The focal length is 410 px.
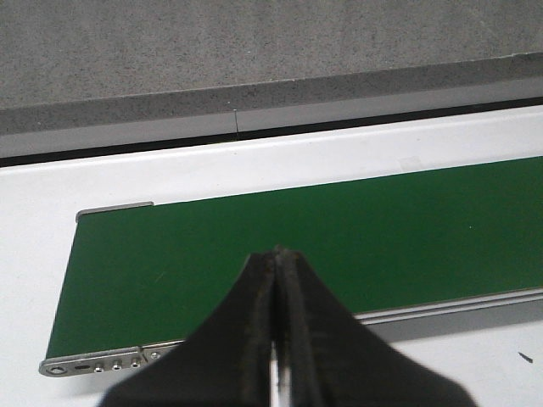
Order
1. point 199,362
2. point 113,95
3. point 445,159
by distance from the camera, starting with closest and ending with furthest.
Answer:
point 199,362 → point 113,95 → point 445,159

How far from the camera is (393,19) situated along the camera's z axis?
0.640m

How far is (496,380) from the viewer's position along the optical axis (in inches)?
14.50

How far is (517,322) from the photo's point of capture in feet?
1.322

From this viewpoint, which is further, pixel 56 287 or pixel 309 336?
pixel 56 287

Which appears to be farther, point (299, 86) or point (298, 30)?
point (298, 30)

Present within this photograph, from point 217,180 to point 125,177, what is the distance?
0.125m

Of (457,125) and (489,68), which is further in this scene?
(457,125)

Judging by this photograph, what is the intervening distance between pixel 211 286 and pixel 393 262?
164 millimetres

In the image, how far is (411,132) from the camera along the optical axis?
60.0 centimetres

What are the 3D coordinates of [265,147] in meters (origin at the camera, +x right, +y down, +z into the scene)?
(-0.009, -0.052, 0.592)

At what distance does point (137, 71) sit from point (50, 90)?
110 mm

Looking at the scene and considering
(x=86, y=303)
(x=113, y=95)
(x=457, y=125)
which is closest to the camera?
(x=86, y=303)

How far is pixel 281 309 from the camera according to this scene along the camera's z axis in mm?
98

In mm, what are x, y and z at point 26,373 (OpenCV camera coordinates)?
(-228, 176, 389)

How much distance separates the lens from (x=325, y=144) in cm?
59.1

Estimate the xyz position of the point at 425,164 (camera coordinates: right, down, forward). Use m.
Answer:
(0.204, -0.028, 0.556)

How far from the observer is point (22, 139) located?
560 millimetres

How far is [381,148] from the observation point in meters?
0.580

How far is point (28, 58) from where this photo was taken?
59.4 centimetres

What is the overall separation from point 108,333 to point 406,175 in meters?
0.327

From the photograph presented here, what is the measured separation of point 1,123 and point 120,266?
292 millimetres

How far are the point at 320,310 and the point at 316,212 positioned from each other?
0.343 meters
